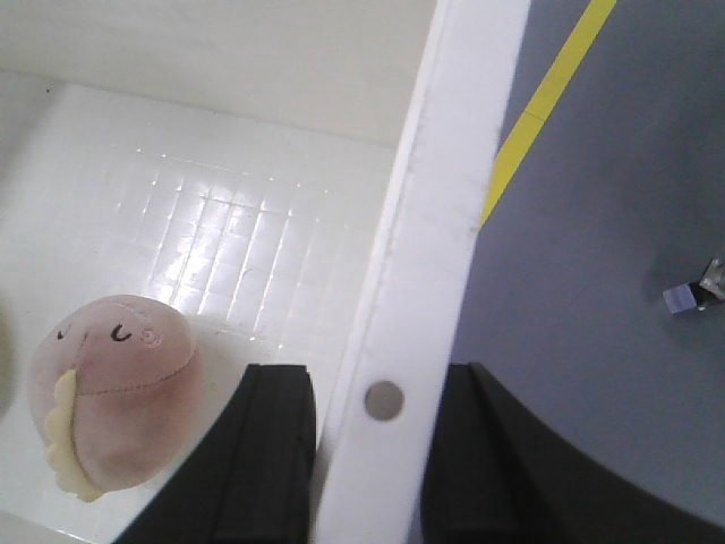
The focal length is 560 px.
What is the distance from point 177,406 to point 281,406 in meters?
0.203

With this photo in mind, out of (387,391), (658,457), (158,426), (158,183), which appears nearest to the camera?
(387,391)

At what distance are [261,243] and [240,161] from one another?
0.177 ft

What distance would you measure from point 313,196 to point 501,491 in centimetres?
26.4

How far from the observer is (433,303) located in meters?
0.091

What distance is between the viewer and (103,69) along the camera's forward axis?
33.8cm

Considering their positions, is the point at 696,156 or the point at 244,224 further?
the point at 696,156

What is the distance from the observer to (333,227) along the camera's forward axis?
0.327 m

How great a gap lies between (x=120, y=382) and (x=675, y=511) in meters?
0.241

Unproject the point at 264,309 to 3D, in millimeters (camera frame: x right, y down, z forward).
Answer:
(-56, 32, 322)

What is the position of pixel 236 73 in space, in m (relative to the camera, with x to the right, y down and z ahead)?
(-0.065, -0.094, 0.293)

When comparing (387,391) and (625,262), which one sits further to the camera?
(625,262)

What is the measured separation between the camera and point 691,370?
3.654 feet

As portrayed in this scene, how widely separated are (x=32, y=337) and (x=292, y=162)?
193 mm

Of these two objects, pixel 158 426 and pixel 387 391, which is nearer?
pixel 387 391

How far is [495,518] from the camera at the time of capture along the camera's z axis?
0.248 ft

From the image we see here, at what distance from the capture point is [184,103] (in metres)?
0.356

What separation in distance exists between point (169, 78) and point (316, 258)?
0.437ft

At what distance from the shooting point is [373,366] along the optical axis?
0.283 ft

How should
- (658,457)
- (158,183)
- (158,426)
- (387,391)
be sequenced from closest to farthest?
(387,391)
(158,426)
(158,183)
(658,457)

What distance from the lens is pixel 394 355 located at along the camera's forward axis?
0.285 ft

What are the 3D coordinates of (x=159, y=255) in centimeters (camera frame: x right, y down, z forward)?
(-12.0, 0.1, 33.2)

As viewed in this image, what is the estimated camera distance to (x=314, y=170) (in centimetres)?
33.2
